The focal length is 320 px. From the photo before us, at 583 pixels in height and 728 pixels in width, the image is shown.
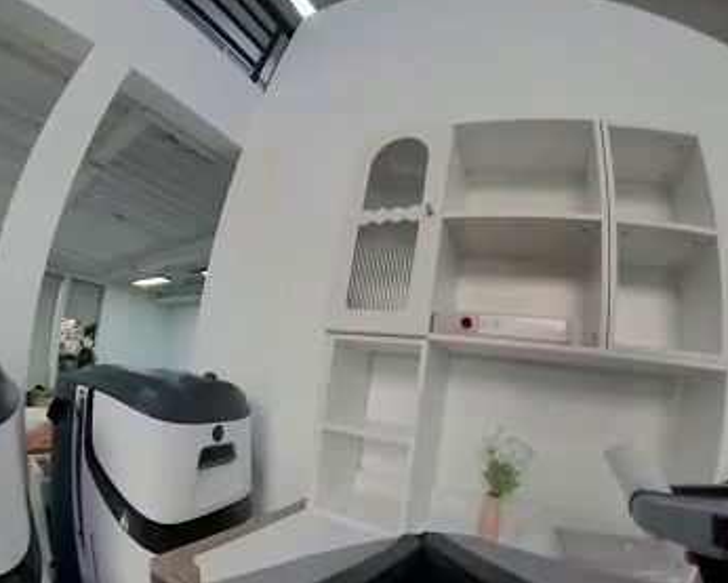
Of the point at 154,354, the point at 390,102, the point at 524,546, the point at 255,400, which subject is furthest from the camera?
the point at 154,354

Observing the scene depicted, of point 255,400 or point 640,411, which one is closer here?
point 640,411

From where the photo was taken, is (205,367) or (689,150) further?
(205,367)

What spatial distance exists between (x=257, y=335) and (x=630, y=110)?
1.751 metres

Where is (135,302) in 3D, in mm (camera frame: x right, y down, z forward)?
(-4285, -4, 5630)

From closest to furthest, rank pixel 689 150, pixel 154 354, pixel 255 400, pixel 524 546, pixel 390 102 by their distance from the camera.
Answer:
pixel 524 546
pixel 689 150
pixel 255 400
pixel 390 102
pixel 154 354

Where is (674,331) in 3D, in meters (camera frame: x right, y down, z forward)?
(0.880, 0.060, 0.652)

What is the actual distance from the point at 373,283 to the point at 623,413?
0.801 metres

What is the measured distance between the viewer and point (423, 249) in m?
0.819

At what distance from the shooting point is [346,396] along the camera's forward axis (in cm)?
93.7

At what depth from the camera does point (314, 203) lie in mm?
1457

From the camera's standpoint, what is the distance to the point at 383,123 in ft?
4.655

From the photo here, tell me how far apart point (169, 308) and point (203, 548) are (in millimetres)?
6501

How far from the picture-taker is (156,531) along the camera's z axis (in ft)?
2.243

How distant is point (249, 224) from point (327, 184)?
19.09 inches

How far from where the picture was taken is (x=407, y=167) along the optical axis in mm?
937

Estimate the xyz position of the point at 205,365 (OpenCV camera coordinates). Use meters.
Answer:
(-0.822, 0.341, 1.567)

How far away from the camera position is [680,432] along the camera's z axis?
1.733 feet

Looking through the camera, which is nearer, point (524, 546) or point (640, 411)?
point (524, 546)

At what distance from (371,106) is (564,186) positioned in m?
0.982

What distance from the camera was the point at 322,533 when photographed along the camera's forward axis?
645 millimetres

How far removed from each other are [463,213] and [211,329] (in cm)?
135.9

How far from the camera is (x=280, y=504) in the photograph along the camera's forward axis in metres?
1.109
